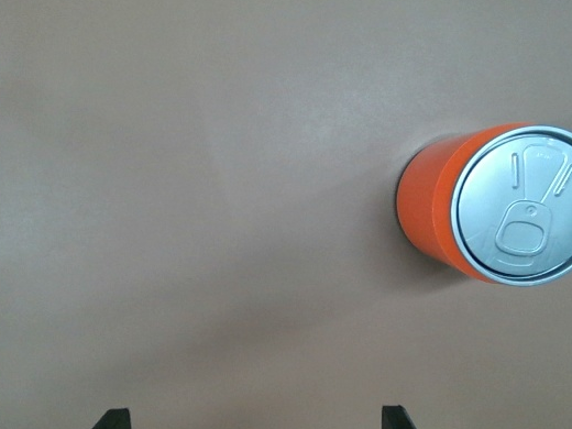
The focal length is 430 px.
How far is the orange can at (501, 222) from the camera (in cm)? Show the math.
Actual size ≈ 16.1 cm
Edges: (495, 281), (512, 124)
Size in pixels = √((512 − 495)² + (281 − 124)²) = 158 px
Depth = focal length × actual size ÷ size in pixels = 430 × 16.1 ÷ 158 = 43.8 cm
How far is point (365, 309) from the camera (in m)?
0.671
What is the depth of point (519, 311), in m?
0.664
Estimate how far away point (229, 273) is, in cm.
66.4
